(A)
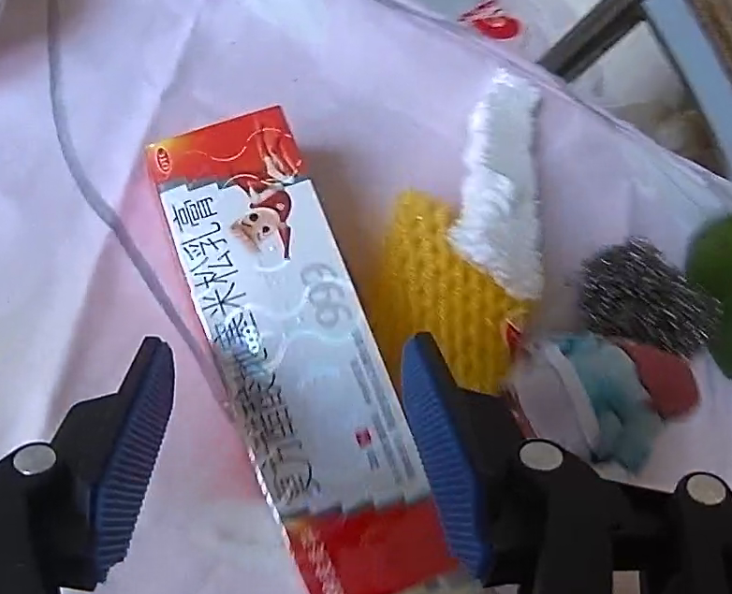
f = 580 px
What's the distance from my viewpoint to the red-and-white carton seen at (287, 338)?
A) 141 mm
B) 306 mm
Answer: A
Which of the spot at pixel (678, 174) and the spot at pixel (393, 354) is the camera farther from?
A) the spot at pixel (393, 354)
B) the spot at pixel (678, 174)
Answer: B
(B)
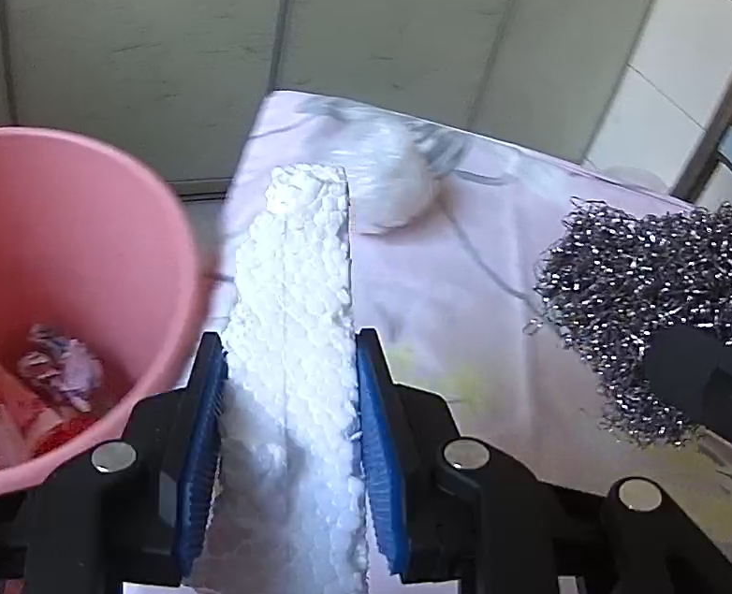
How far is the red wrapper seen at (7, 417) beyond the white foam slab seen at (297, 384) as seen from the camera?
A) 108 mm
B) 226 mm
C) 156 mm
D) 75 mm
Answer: B
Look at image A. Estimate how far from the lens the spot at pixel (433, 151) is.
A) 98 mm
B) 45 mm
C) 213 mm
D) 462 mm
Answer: C
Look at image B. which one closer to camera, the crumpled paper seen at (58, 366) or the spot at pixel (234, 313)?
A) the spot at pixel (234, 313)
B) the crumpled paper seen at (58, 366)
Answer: A
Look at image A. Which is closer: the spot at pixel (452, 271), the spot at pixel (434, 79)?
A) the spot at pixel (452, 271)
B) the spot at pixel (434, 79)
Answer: A
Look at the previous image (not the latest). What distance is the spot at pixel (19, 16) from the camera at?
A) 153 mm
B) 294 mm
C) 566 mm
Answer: A
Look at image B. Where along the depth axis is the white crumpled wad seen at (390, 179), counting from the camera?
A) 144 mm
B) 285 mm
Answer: B
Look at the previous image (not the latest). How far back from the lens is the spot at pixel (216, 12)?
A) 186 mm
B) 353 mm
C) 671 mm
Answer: A
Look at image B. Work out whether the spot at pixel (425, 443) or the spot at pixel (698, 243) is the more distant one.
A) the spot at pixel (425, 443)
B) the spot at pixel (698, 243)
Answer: B
